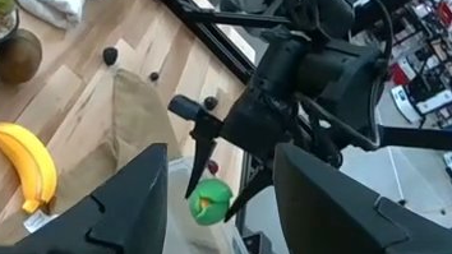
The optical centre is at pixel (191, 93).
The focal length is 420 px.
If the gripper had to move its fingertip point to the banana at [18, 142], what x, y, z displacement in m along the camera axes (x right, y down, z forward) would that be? (-0.186, 0.032, 0.314)
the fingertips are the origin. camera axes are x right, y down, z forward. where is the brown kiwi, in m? (-0.198, -0.067, 0.353)
